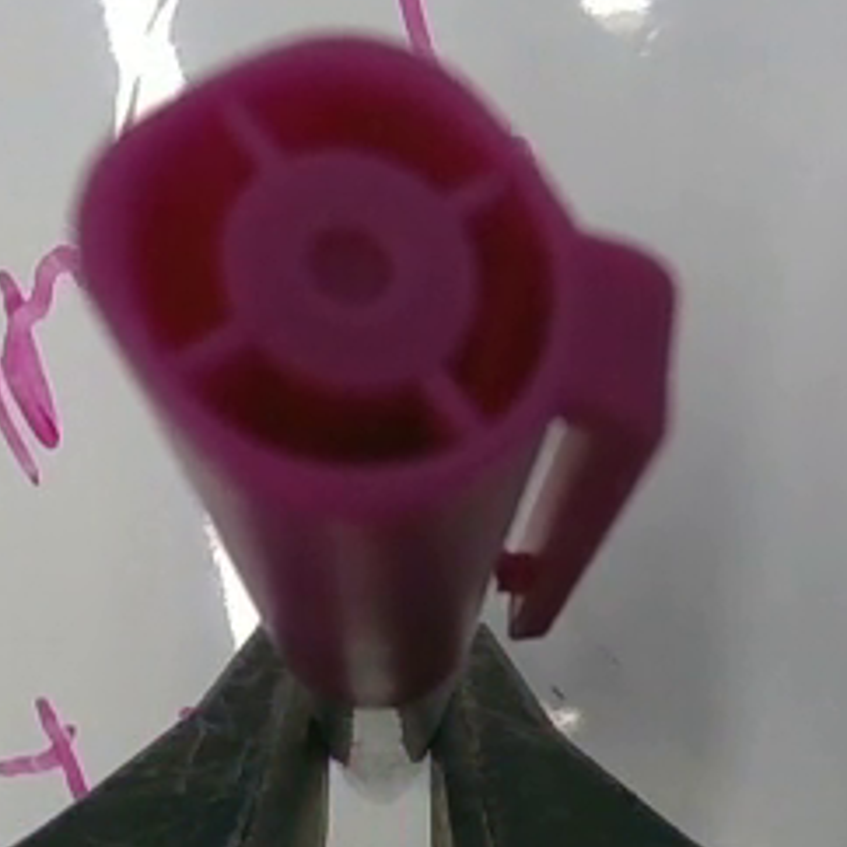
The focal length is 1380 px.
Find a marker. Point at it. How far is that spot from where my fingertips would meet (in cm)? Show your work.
Where the fingertips would meet: at (378, 647), depth ≈ 14.9 cm
Marker: at (355, 306), depth ≈ 6.0 cm
Forward = object depth − fingertip depth = 6.0 − 14.9 = -8.9 cm
Right of the fingertips ≈ 0.1 cm
Down from the fingertips ≈ -2.6 cm
Total distance = √(forward² + right² + down²) = √((-8.9)² + 0.1² + (-2.6)²) = 9.3 cm
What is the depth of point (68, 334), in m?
0.19
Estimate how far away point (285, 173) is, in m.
0.06
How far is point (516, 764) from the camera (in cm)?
10.0
